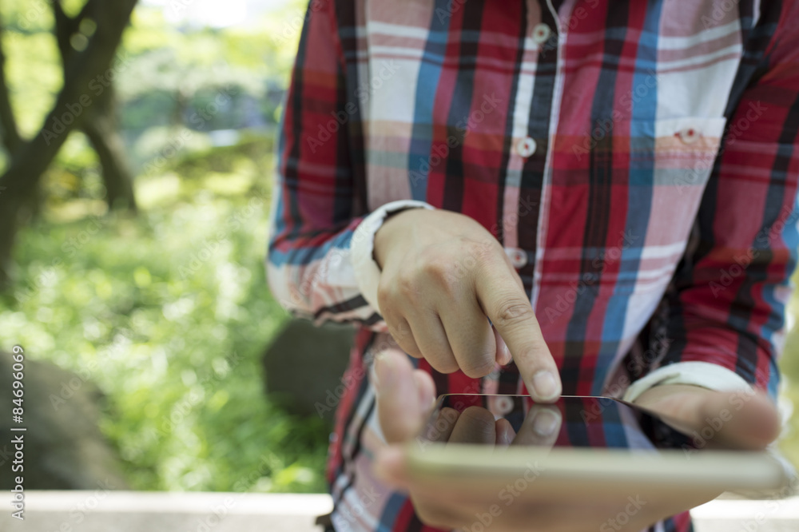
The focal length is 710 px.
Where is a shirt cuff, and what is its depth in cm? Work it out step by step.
Location: (691, 378)
Edge pixels: (630, 384), (741, 376)
Span in pixels = sqrt((741 - 630)**2 + (384 - 376)**2) = 111 px
Actual span ~ 8.1 cm
Distance from the camera = focal length * actual span / span in pixels = 710 * 8.1 / 111 = 51.8 cm
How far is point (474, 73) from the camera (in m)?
0.557
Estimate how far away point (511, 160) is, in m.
0.548
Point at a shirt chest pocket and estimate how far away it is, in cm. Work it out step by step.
Location: (666, 193)
Edge pixels: (641, 292), (687, 117)
Span in pixels = sqrt((687 - 641)**2 + (292 - 117)**2) = 181 px
Actual span ~ 14.0 cm
Distance from the camera = focal length * actual span / span in pixels = 710 * 14.0 / 181 = 54.9 cm
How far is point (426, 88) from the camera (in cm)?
55.3
